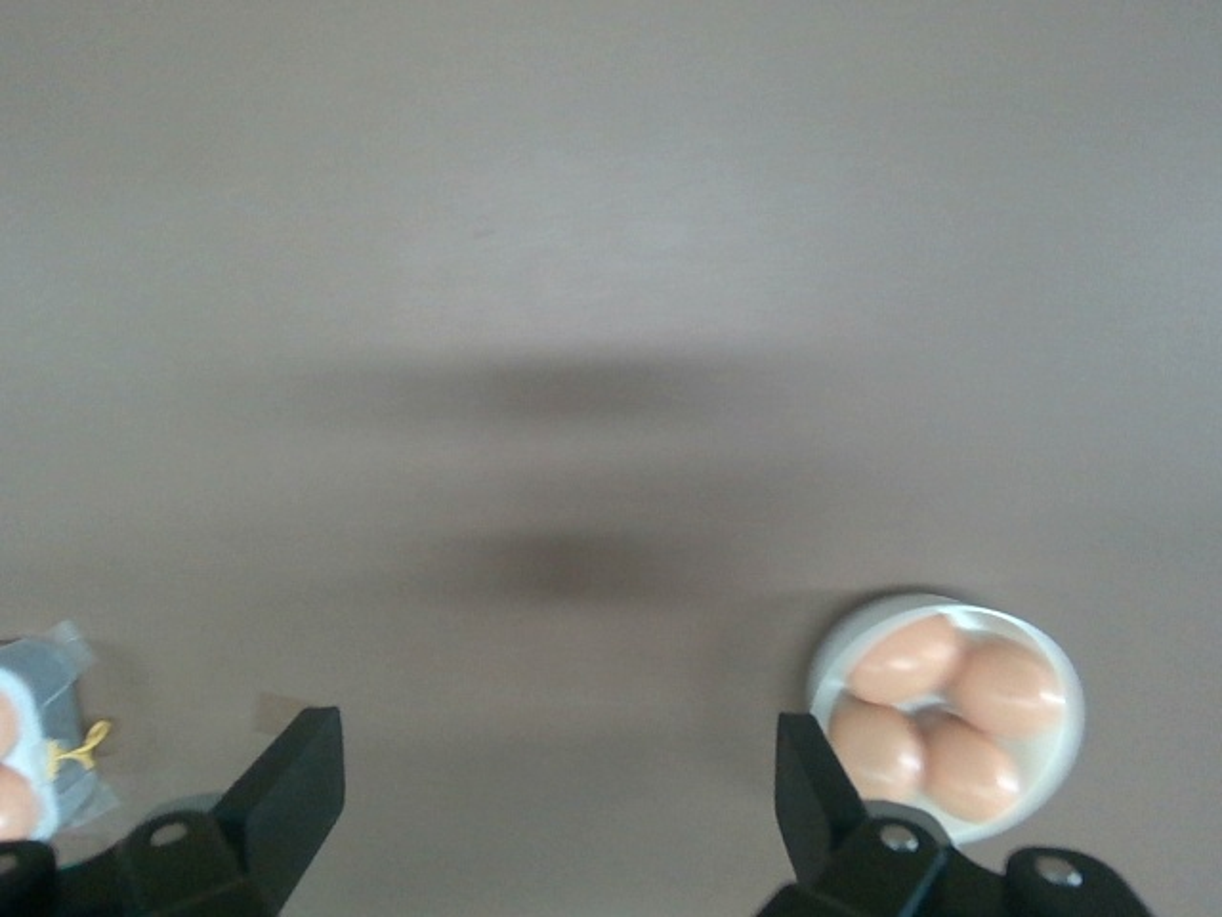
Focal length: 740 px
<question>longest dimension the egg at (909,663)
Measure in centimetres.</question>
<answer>5.5</answer>
